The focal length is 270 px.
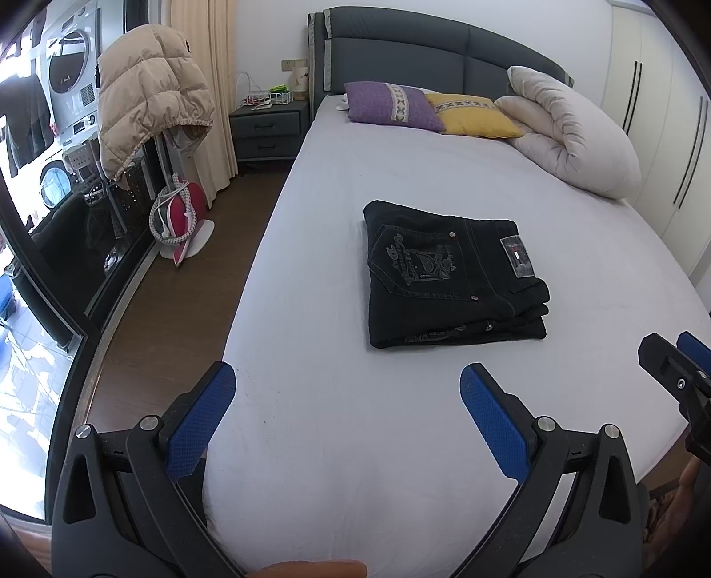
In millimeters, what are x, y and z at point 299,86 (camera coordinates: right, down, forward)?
(-301, -1227, 1311)

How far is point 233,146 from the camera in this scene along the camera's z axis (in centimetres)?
130.5

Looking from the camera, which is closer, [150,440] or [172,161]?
[150,440]

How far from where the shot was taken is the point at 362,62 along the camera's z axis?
1.168 metres

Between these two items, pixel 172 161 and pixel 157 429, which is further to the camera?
pixel 172 161

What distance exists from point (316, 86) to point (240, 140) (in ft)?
1.777

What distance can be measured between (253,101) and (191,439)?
1.845 meters

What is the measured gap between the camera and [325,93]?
129.7 centimetres

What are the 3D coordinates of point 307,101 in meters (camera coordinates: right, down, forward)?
(-0.253, -1.145, 1.368)

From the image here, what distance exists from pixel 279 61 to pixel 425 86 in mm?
893

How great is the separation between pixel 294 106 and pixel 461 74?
3.376 ft

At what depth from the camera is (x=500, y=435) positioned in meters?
0.069

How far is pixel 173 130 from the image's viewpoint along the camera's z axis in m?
0.715

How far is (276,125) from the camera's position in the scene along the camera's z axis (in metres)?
1.272

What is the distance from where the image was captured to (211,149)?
3.747 feet

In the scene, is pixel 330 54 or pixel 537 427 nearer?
pixel 537 427

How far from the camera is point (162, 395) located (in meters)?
0.713

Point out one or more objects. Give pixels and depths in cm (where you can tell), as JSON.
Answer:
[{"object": "rolled white duvet", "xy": [578, 134]}, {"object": "iron", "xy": [180, 214]}, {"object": "purple pillow", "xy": [393, 107], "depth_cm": 82.8}, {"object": "yellow pillow", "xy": [476, 114], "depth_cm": 86.5}, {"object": "beige puffer jacket", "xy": [151, 94], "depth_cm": 53.7}, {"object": "white bed sheet", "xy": [356, 423]}]
